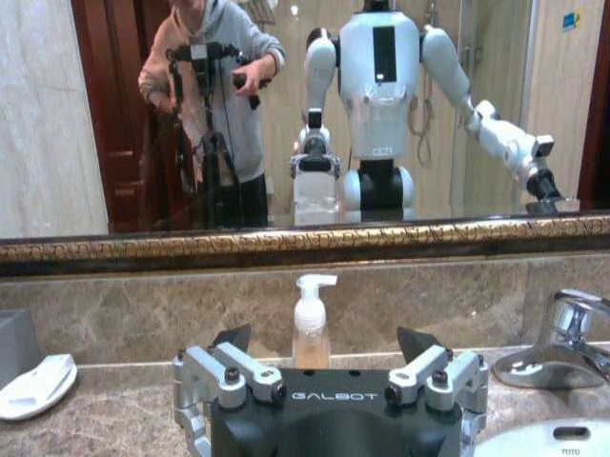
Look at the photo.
Query: I want to know how far the surface at column 59, row 32 is from the camera. Report lengths in cm.
Result: about 75.2 cm
Query: Estimate depth: the surface at column 534, row 286. Report lengths in cm.
Result: about 40.1 cm
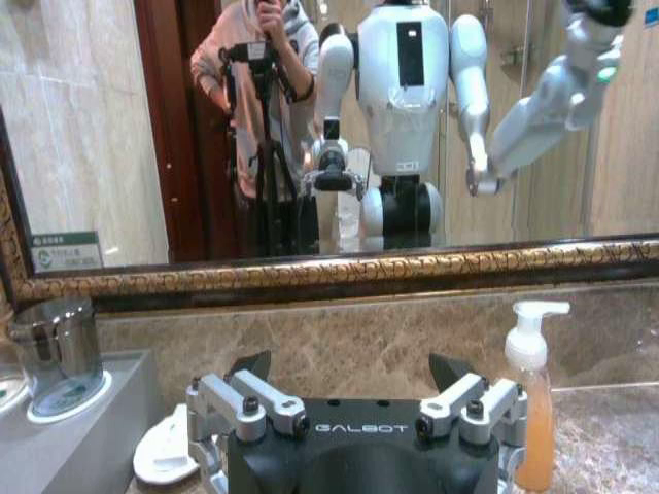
Query: I want to know how far the surface at column 475, row 217 is from the camera. Report lengths in cm.
Result: about 222.9 cm
Query: Estimate depth: the orange soap dispenser at column 538, row 432. Report lengths in cm.
Result: about 29.2 cm
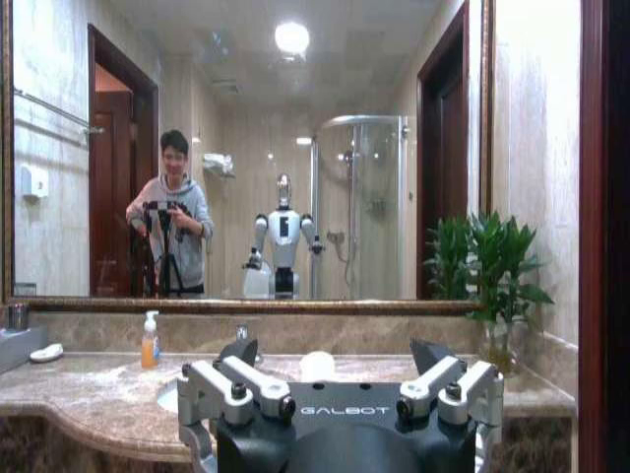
Query: I want to know how far the surface at column 317, row 27 is from the camera. Report lengths in cm.
Result: about 211.2 cm
Query: Estimate depth: the surface at column 33, row 136. Report lengths in cm.
Result: about 138.0 cm
